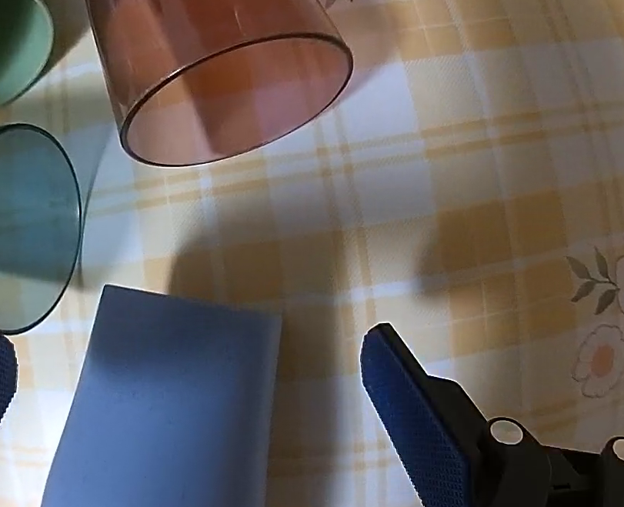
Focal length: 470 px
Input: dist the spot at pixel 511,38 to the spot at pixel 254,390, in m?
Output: 0.152
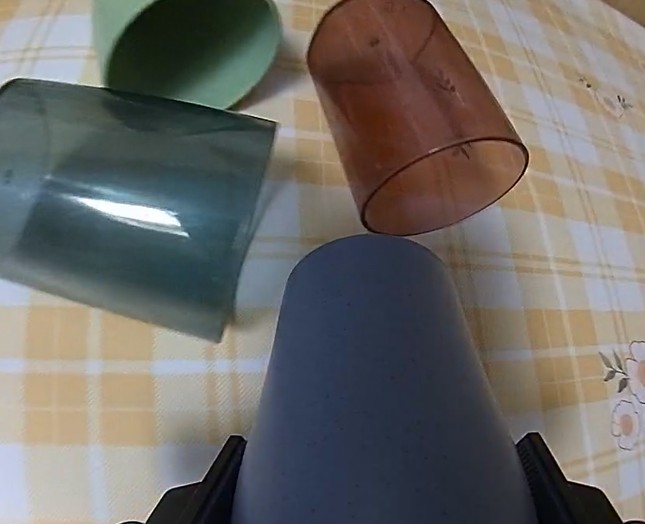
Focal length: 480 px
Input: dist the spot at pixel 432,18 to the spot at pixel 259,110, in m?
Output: 0.086
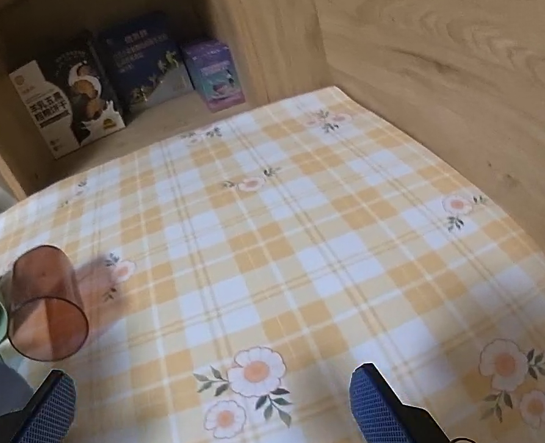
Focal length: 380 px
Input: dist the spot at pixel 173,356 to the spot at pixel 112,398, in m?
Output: 0.055
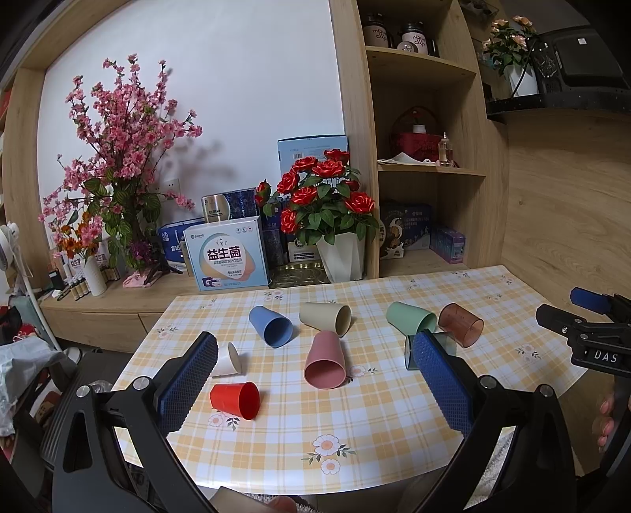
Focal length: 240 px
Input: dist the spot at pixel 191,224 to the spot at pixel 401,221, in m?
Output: 0.867
